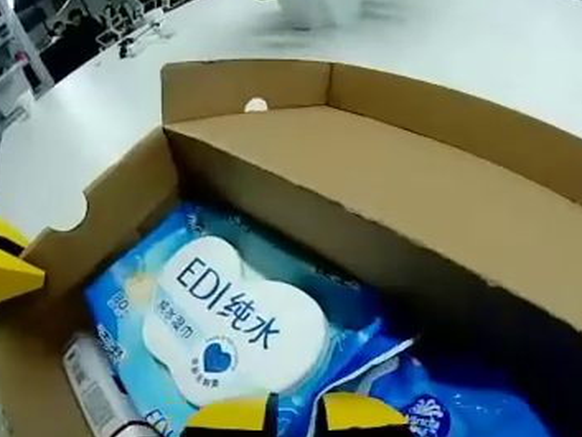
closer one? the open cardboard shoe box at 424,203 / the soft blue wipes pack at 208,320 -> the open cardboard shoe box
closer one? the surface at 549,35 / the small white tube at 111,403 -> the small white tube at 111,403
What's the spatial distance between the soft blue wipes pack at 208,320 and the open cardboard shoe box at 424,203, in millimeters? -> 110 mm
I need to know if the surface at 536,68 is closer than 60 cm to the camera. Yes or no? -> yes
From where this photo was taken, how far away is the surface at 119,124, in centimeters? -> 47.0 cm
